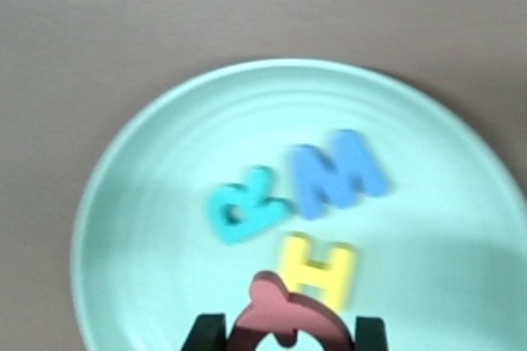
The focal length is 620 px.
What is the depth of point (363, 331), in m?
0.150
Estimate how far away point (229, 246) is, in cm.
28.3
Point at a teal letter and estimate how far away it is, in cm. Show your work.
Position in the image: (246, 211)
Edge pixels: (212, 225), (271, 192)
Span in the image = sqrt((271 - 212)^2 + (225 - 192)^2) = 68 px
Actual span ≈ 3.0 cm
Distance = focal length * actual span / span in the image = 620 * 3.0 / 68 = 27.4 cm
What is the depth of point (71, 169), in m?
0.295
